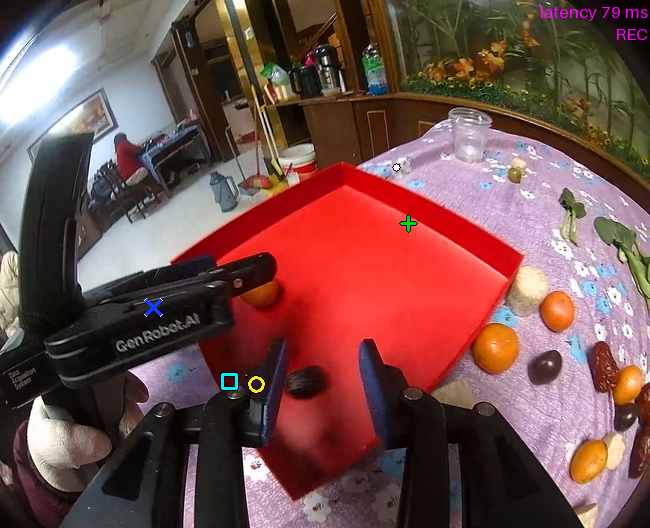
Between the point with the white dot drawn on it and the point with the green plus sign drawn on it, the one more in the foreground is the point with the green plus sign drawn on it.
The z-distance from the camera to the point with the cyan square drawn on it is 16.2 cm.
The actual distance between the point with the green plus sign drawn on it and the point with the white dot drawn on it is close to 13.7 cm.
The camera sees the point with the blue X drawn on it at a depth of 7.5 cm.
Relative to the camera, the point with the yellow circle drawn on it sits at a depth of 8.3 cm.
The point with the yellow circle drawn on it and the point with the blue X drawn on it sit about 4.7 cm from each other.
